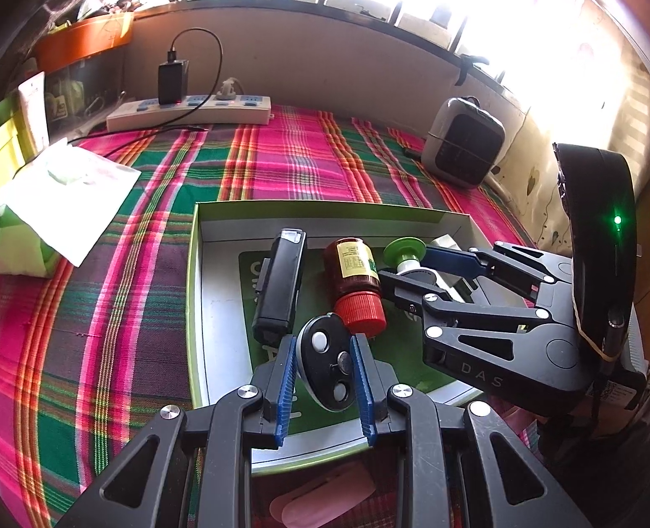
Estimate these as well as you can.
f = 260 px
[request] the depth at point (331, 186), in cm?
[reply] 25
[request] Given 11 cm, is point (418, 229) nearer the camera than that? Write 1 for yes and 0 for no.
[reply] 0
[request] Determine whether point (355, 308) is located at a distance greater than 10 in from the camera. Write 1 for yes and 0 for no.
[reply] 0
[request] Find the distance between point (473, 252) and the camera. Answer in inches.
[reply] 6
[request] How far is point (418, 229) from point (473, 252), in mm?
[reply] 67
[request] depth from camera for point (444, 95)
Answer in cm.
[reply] 43
